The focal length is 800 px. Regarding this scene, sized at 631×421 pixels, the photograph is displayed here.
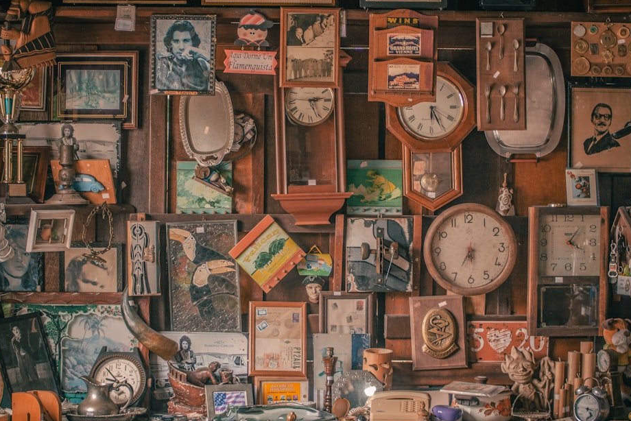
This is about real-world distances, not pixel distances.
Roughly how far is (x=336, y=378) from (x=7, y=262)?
2.05 meters

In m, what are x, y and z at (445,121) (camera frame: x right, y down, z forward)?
(0.76, -0.52, 4.65)

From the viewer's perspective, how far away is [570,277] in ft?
15.5

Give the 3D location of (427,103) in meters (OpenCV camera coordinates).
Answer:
(0.65, -0.62, 4.65)

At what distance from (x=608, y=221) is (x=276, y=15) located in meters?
2.28

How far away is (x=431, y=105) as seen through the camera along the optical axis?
183 inches

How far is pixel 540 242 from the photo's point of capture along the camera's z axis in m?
4.71

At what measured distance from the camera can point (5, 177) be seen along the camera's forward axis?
4.43 meters

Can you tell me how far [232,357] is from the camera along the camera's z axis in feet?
15.4

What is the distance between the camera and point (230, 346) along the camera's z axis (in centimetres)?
468

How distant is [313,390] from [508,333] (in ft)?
3.94

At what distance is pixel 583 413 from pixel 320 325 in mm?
1529

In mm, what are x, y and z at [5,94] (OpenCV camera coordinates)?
(-1746, -650, 4481)

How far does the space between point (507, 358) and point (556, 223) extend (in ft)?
2.79

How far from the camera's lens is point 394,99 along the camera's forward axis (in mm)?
4330

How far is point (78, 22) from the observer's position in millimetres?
4634

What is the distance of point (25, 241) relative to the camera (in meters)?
4.70

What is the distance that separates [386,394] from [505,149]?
5.19 ft
